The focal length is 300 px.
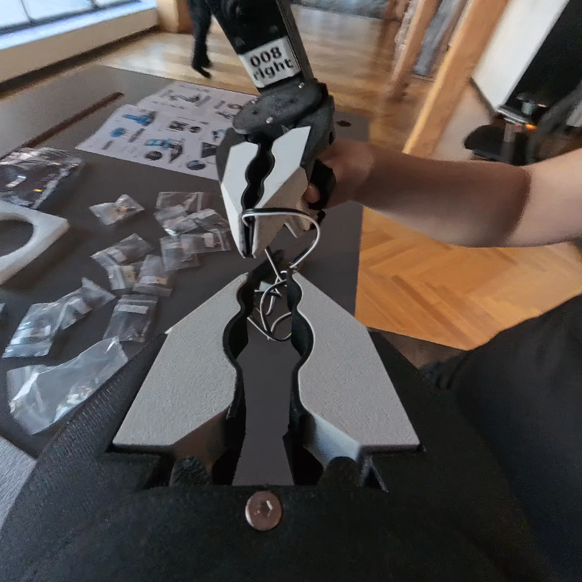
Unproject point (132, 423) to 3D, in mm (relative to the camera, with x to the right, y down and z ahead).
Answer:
(-37, 31, 65)

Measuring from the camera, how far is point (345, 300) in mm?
378

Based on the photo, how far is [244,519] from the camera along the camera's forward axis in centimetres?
4.7

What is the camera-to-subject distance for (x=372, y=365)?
0.084 m

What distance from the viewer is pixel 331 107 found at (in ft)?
0.719

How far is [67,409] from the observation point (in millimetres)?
238

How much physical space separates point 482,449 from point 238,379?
0.186 ft

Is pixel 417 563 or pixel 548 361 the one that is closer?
pixel 417 563

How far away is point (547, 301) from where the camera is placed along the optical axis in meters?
2.035

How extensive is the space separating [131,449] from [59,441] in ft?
0.055

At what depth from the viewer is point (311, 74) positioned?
0.253 meters

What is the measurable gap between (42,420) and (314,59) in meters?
5.915

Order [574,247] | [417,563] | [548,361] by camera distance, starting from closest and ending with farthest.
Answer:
[417,563] < [548,361] < [574,247]

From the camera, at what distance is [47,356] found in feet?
0.892

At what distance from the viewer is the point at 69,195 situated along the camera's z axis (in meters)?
0.433

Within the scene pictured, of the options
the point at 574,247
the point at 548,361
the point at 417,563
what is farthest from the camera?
the point at 574,247

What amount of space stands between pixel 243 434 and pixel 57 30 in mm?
5229

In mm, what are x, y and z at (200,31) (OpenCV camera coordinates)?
(-930, -2598, 3072)

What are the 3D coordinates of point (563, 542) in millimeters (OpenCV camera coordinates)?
(239, 223, 272)

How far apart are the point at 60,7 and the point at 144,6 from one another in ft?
5.518

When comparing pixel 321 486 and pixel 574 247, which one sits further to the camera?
pixel 574 247

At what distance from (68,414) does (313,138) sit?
0.294 m
